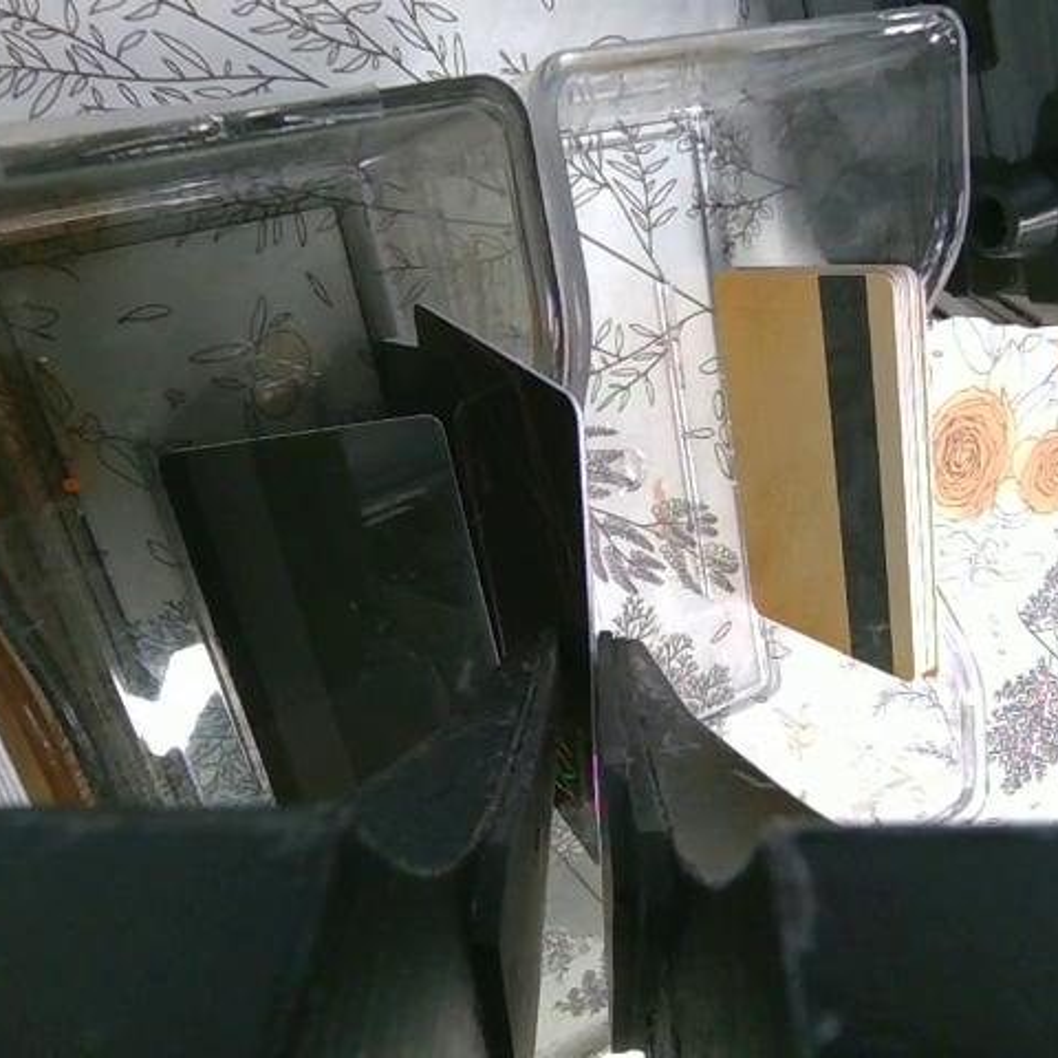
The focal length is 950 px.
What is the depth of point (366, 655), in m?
0.172
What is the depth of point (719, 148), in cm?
21.0
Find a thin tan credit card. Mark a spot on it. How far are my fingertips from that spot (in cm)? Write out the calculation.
Where the fingertips would meet: pixel (581, 658), depth: about 14.9 cm
Thin tan credit card: pixel (821, 419), depth: about 19.4 cm
Forward = object depth - fingertip depth = 19.4 - 14.9 = 4.5 cm
Right of the fingertips: about 4.8 cm
Down from the fingertips: about -4.3 cm
Distance = sqrt(forward^2 + right^2 + down^2) = sqrt(4.5^2 + 4.8^2 + (-4.3)^2) = 7.9 cm
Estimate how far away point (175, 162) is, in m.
0.106
